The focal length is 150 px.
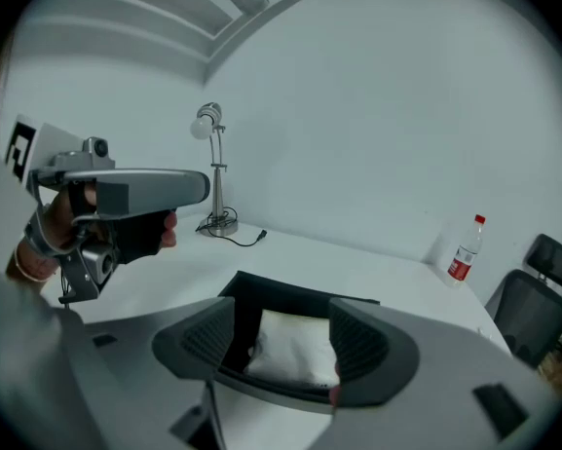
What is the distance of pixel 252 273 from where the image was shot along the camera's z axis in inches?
13.50

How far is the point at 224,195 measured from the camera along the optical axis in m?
0.672

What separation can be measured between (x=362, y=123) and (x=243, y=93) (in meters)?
0.489

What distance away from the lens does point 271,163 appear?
0.537 metres

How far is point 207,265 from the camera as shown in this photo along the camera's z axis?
0.352 meters

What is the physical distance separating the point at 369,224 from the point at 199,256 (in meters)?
0.550

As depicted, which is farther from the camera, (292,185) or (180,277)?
(292,185)

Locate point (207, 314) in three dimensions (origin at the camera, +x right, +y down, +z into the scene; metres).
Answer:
(-0.035, 0.044, 0.060)

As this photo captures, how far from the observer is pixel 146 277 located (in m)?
0.269

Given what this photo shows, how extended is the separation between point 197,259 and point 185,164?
0.523 metres

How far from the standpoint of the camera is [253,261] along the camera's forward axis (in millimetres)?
386

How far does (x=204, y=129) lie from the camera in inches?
9.92

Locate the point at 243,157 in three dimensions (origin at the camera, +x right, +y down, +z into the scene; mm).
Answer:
(-153, -285, 575)

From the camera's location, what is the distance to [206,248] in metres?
0.419

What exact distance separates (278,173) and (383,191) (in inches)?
14.59

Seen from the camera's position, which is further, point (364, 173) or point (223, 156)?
point (223, 156)

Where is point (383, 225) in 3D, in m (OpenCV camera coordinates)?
(0.346, 0.001, 0.445)

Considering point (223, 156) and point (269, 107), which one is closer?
point (269, 107)

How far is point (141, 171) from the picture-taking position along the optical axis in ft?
0.218

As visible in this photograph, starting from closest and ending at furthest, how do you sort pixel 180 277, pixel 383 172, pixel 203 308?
pixel 203 308, pixel 180 277, pixel 383 172

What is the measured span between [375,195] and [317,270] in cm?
30.8

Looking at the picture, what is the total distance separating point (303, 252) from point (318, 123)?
42.9 centimetres

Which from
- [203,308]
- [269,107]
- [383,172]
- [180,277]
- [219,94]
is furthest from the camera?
[219,94]
